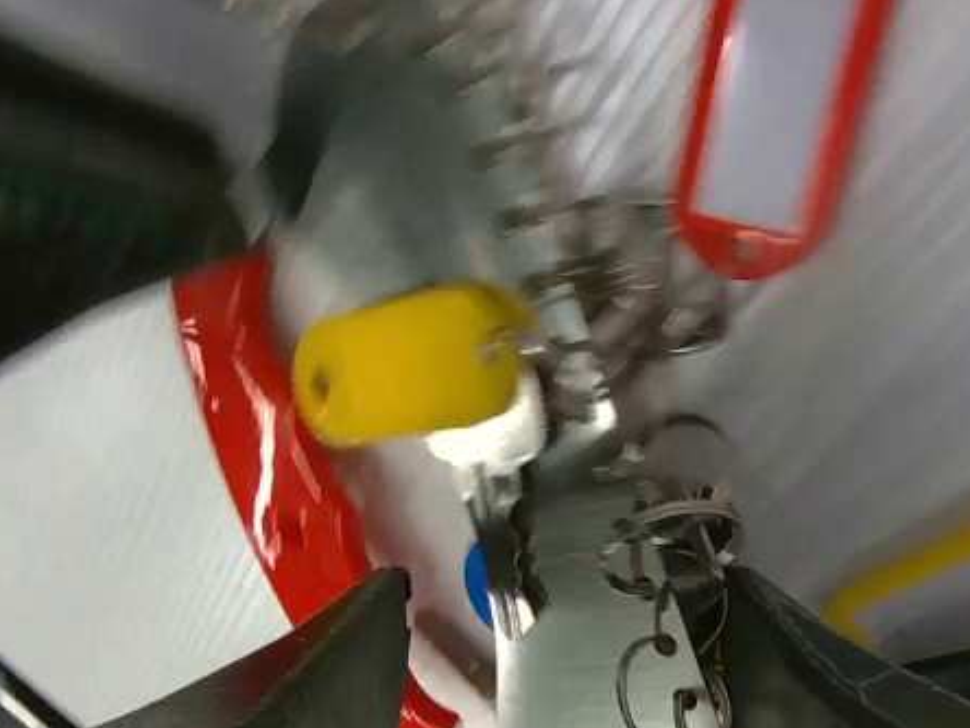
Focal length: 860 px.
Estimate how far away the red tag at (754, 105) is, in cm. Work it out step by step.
Actual size ≈ 2.3 cm
Endpoints: (694, 92), (860, 128)
Size in pixels = √((860 − 694)² + (128 − 92)²) = 170 px
Distance from the camera = focal length × actual size / size in pixels = 860 × 2.3 / 170 = 11.6 cm
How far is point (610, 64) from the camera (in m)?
0.12
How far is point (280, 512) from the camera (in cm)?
16.9
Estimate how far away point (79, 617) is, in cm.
23.8
